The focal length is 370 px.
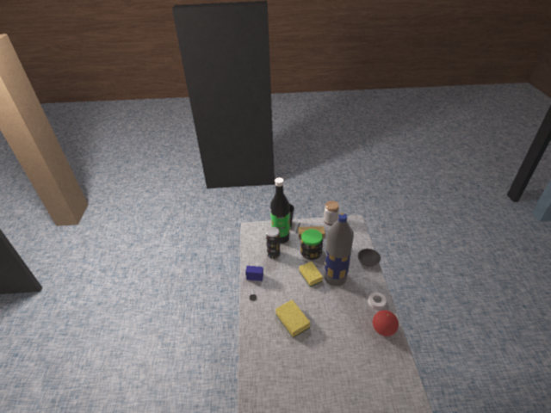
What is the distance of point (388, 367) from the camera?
111.8cm

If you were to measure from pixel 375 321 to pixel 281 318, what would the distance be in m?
0.309

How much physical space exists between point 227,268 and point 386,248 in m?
1.121

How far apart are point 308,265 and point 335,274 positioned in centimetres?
12.3

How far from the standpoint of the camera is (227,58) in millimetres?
2477

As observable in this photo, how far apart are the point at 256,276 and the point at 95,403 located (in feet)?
3.991

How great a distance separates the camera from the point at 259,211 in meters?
2.936

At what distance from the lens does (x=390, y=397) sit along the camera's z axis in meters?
1.051

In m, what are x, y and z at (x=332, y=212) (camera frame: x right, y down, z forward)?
(0.242, 0.024, 1.547)

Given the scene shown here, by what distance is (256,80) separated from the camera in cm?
258.4

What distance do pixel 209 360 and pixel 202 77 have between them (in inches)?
72.14

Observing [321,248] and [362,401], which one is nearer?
[362,401]

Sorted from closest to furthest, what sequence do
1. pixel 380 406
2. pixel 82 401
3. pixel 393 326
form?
pixel 380 406, pixel 393 326, pixel 82 401

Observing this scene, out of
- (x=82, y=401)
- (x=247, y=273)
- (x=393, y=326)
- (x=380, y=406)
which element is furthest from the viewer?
(x=82, y=401)

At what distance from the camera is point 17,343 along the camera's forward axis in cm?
211.6

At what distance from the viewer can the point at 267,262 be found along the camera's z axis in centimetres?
145.0

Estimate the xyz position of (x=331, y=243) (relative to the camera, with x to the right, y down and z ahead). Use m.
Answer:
(0.187, 0.123, 1.229)

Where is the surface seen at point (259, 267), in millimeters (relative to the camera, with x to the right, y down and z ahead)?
(-60, 228, 1374)

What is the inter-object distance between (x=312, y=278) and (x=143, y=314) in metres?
1.360

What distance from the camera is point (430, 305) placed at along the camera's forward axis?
7.297 ft

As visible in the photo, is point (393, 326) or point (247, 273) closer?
point (393, 326)

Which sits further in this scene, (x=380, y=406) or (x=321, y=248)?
(x=321, y=248)

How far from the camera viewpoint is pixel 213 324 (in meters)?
2.171
